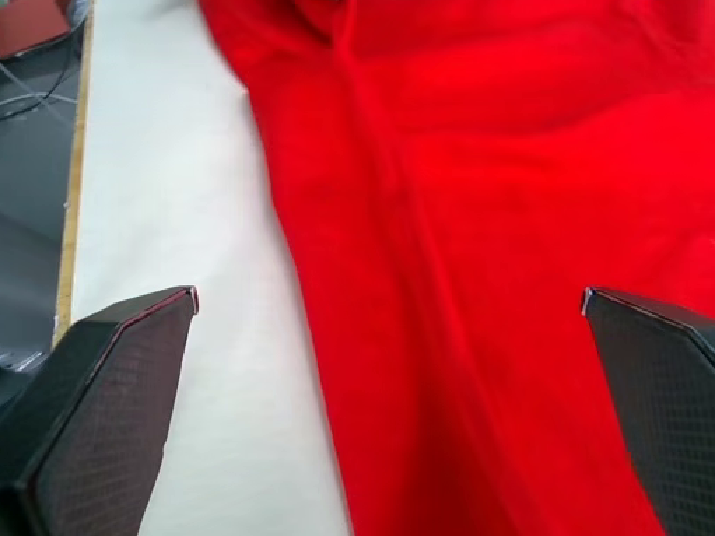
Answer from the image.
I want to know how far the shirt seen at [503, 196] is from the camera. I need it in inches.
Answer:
8.7in
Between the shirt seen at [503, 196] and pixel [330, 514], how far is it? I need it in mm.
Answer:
136mm
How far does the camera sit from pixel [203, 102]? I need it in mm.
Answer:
246mm
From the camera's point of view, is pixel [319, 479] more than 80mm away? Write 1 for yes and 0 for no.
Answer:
1
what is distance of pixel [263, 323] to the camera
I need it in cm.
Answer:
18.1cm
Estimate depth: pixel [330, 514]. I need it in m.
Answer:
0.147m
